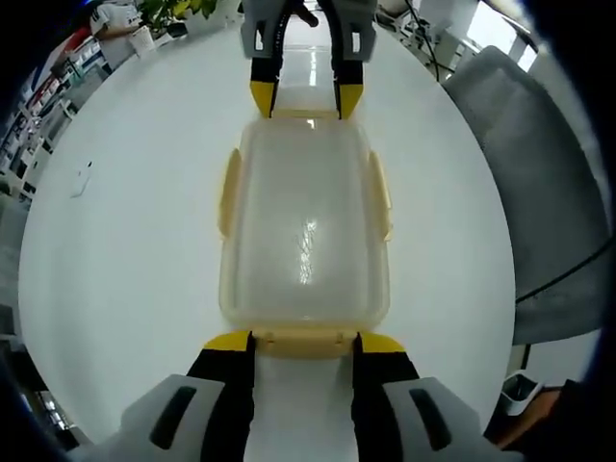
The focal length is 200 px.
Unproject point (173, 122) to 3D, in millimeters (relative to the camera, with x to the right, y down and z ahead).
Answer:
(-159, -140, 180)

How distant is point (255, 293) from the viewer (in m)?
0.124

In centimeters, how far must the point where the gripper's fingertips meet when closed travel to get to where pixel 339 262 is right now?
4.3

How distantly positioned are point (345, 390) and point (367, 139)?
20.8 centimetres

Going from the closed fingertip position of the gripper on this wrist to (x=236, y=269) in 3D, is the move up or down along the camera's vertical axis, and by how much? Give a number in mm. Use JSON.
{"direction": "up", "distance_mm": 29}

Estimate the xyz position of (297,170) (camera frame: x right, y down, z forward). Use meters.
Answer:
(-0.005, -0.049, 0.144)

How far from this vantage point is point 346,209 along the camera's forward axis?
137mm

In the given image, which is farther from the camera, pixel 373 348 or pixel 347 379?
pixel 347 379

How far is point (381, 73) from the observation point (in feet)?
0.717

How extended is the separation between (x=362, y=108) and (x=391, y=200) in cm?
11.8

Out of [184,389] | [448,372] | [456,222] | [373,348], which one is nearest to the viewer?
[184,389]

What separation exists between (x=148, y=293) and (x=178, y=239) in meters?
0.053

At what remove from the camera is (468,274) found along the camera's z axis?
134 mm

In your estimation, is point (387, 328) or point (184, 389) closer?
point (184, 389)

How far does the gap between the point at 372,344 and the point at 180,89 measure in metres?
0.378

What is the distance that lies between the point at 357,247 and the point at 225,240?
0.090 m

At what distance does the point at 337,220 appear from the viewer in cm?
13.5

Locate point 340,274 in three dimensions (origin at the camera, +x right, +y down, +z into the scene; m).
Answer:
(0.023, 0.023, 0.128)

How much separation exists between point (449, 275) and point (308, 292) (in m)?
0.117

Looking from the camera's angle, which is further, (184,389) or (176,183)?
(176,183)

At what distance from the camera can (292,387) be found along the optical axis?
11.1cm

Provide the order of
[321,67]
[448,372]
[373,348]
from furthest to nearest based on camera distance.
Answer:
[321,67], [448,372], [373,348]

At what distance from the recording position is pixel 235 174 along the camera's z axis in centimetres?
13.6

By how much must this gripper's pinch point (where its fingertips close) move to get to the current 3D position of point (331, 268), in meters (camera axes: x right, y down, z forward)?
(0.020, -0.031, 0.005)

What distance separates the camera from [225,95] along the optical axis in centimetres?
19.1

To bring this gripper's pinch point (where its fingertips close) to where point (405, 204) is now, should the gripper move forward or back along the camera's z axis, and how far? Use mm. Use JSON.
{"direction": "forward", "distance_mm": 26}

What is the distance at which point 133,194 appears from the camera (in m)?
0.151
